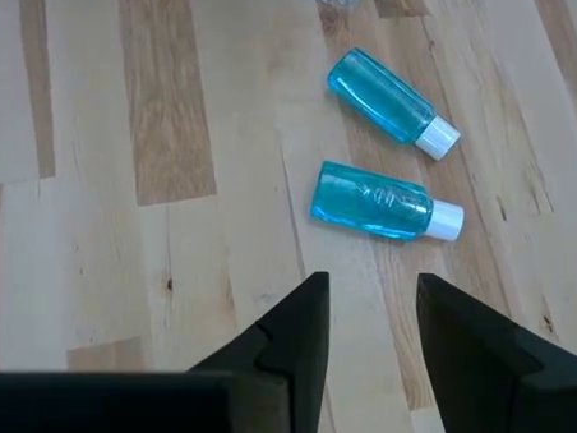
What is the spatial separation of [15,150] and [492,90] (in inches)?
12.27

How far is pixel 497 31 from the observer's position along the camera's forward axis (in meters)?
0.298

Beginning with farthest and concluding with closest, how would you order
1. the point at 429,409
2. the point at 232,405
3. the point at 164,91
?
the point at 164,91 → the point at 429,409 → the point at 232,405

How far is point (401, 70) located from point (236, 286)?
18.5 cm

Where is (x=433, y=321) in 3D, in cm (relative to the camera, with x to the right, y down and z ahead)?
(3.1, 2.3, 8.7)

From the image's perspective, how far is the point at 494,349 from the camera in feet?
0.204

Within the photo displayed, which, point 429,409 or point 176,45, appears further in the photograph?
point 176,45

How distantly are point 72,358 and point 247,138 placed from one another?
15.7 centimetres

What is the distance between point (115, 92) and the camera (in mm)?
273

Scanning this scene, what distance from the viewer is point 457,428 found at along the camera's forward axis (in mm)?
75

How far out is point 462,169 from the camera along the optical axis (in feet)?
0.882

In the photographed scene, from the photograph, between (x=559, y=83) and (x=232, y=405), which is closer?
(x=232, y=405)

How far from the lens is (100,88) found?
27.4 cm

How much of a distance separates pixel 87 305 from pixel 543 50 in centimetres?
35.6

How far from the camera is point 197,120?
0.888 ft

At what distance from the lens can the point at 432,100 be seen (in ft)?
0.922

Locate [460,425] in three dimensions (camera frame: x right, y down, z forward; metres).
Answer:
(0.032, 0.040, 0.075)

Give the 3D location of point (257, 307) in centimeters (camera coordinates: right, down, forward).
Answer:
(-1.7, 5.2, 24.2)

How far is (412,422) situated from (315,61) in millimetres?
236

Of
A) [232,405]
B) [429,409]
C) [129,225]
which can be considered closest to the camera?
[232,405]

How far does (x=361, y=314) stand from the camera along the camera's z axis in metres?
0.243

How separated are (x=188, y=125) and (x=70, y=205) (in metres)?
0.082

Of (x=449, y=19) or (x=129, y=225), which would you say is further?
(x=449, y=19)
